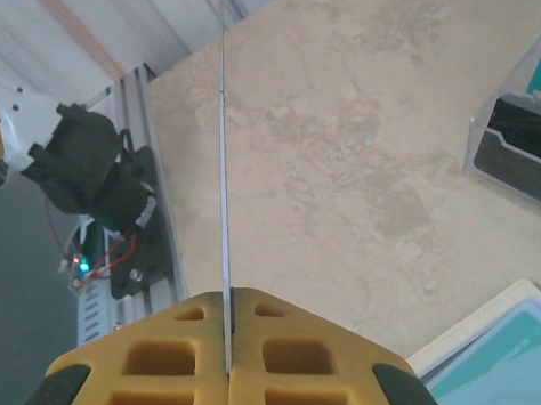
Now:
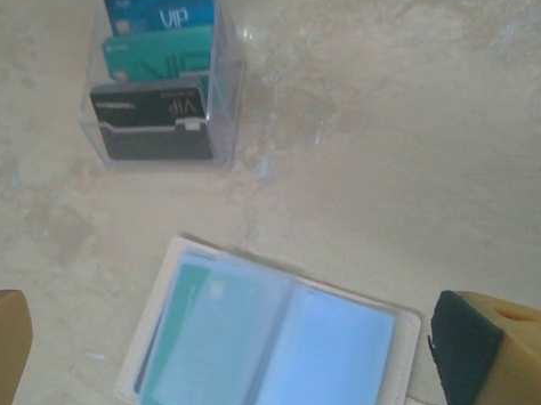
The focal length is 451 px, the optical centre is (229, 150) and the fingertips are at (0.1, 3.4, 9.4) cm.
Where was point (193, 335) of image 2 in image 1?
[504, 384]
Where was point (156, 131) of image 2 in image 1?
out of view
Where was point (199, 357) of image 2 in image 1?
out of view
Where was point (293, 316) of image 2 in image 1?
out of view
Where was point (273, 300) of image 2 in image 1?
out of view
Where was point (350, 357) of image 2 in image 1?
out of view
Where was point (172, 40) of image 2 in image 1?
out of view
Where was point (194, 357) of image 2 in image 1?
[495, 403]
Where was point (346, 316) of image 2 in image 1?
out of view
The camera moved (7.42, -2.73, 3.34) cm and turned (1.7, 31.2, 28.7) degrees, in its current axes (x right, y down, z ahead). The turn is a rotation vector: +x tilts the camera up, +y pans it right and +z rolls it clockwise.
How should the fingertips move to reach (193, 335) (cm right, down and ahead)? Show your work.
Same point in image 1: (504, 384)
Lens distortion: small
Without the rotation = (504, 384) rotated by (-1.7, -31.2, -28.7) degrees = (304, 276)
Shift in x = 304 − 193 = 111 px
Pixels from centre = 304 − 229 = 75 px
Depth = (focal length × move right − pixels from centre × move ahead) ÷ shift = (451 × 7.42 − 75 × 3.34) ÷ 111 = (3346.42 − 250.5) ÷ 111 = 3095.92 ÷ 111 = 27.9 cm
Right of the camera ≈ -2.2 cm
Down from the camera ≈ 11.6 cm
From the fingertips = (right, down, depth) − fingertips = (-2.2, 11.6, 27.9) − (0.1, 3.4, 9.4) = (-2.3, 8.2, 18.5) cm
Between the fingers? no
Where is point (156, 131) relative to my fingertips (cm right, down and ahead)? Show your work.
Same point in image 1: out of view, so can't triangulate
Estimated depth ≈ 31.1 cm
Right of the camera = (x − centre x) × depth ÷ focal length = (156 − 229) × 31.1 ÷ 451 = -5.0 cm
Down from the camera = (y − centre y) × depth ÷ focal length = (131 − 150) × 31.1 ÷ 451 = -1.3 cm
From the fingertips = (right, down, depth) − fingertips = (-5.0, -1.3, 31.1) − (0.1, 3.4, 9.4) = (-5.1, -4.7, 21.7) cm
Between the fingers? no
